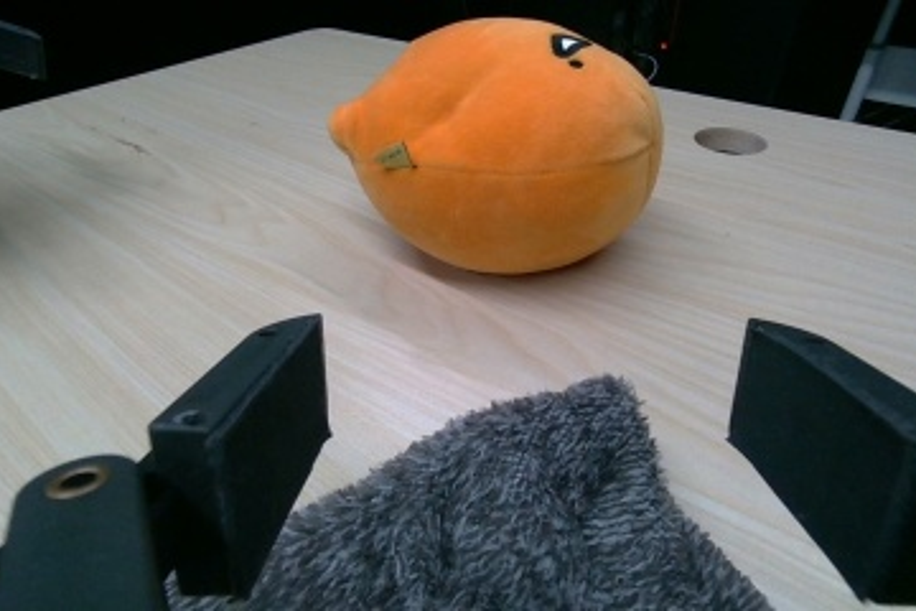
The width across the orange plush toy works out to 11.6 cm.
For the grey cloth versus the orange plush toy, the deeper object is the orange plush toy.
